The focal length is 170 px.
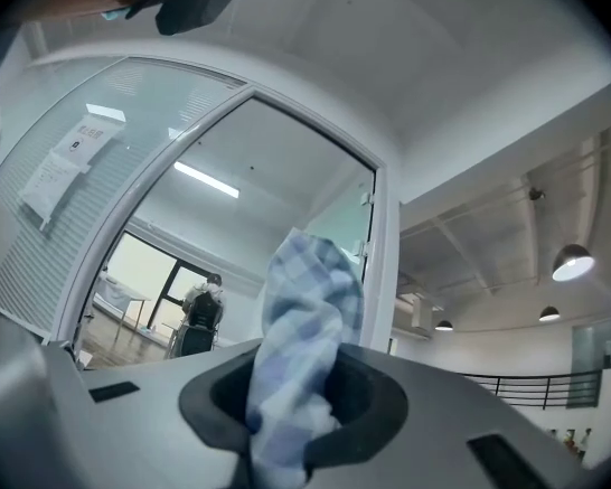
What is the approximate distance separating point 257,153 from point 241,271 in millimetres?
1934

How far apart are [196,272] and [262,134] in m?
2.881

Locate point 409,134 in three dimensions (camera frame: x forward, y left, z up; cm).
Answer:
(115.5, -86.4, 92.6)

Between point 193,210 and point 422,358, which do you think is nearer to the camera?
point 193,210

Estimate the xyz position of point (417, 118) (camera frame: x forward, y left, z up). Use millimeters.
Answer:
(1115, -969, 1103)

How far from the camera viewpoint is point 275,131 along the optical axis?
6.285ft

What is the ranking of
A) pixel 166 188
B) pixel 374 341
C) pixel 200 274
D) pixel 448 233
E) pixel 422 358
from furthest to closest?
1. pixel 422 358
2. pixel 200 274
3. pixel 166 188
4. pixel 448 233
5. pixel 374 341

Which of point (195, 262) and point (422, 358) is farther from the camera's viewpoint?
point (422, 358)

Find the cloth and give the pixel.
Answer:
[304, 302]

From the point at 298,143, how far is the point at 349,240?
1.722 metres

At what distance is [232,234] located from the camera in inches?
115.41

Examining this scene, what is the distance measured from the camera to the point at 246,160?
2.339 metres

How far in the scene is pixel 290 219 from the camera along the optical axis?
3.036 metres

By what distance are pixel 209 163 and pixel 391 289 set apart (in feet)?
10.078

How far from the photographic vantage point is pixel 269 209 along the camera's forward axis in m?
2.961

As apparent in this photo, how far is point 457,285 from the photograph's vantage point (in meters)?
3.300

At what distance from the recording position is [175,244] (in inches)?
100.83

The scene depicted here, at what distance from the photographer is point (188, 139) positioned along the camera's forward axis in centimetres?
48.4
